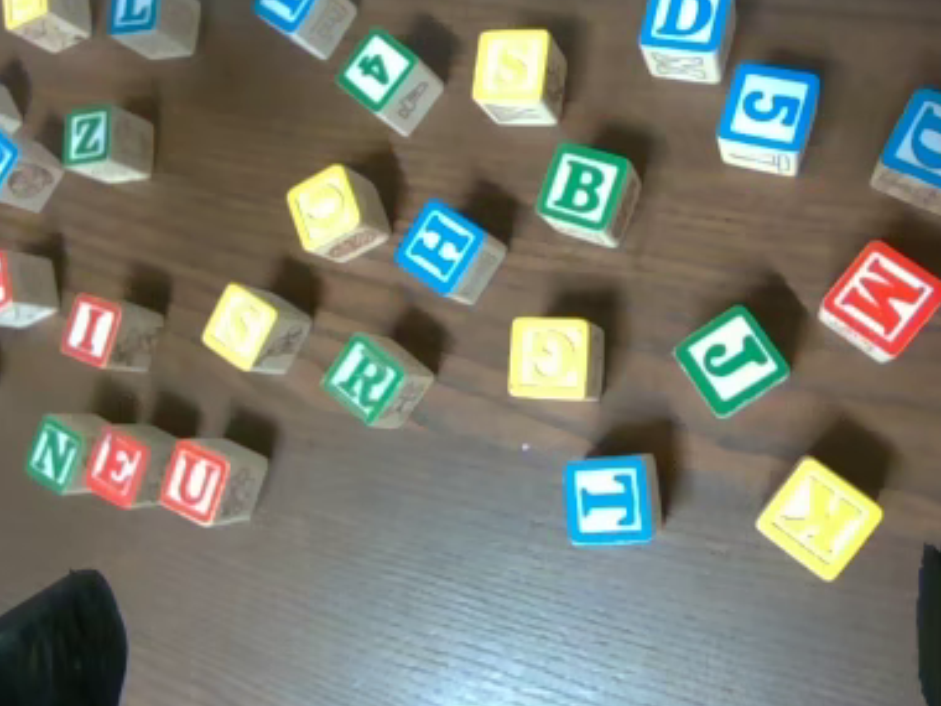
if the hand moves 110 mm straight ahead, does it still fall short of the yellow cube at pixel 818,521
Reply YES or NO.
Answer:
YES
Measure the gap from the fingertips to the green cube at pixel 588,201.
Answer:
230 mm
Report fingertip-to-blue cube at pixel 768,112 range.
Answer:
243 mm
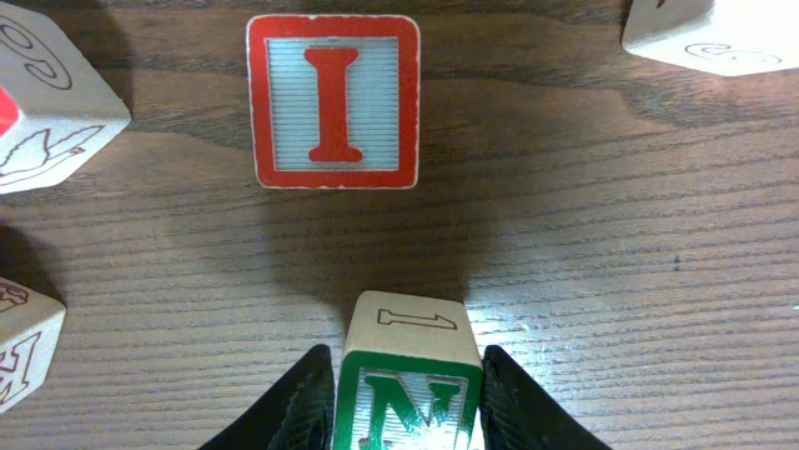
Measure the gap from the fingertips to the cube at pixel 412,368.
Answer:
13 mm
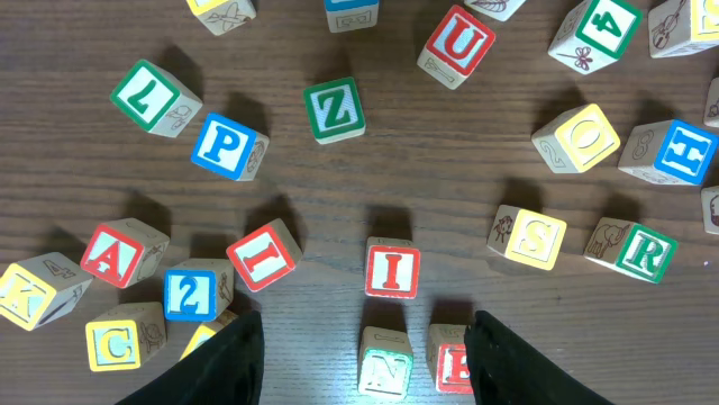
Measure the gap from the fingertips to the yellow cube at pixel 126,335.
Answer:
183 mm
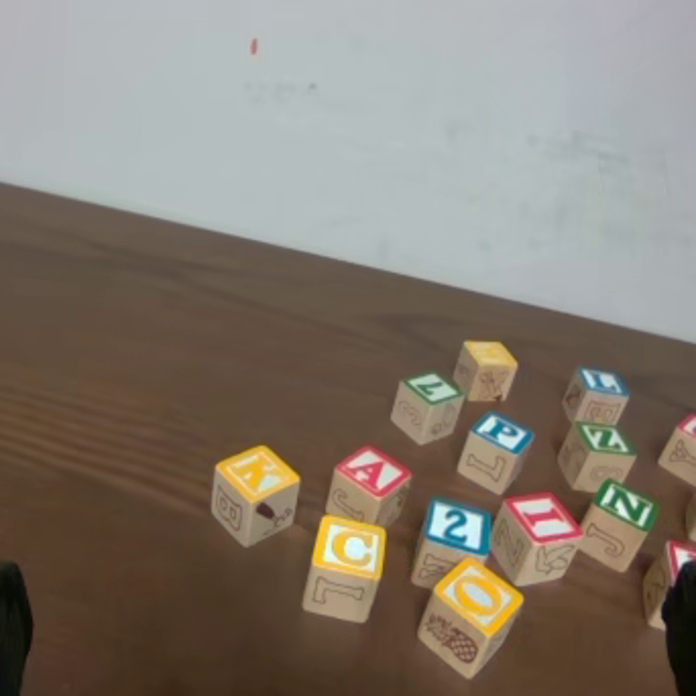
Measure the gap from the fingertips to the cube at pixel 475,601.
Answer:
195 mm
